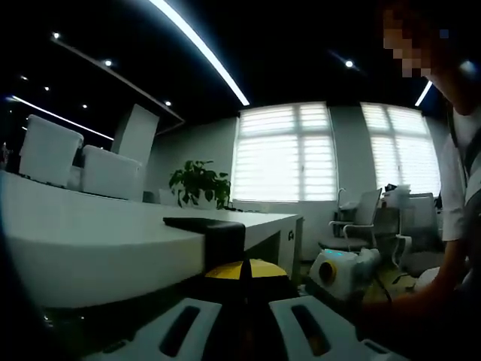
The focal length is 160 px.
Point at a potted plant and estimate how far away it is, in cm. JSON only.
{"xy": [194, 180], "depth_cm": 96.5}
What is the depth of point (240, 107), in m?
3.128
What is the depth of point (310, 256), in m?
2.055
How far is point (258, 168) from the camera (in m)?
2.721
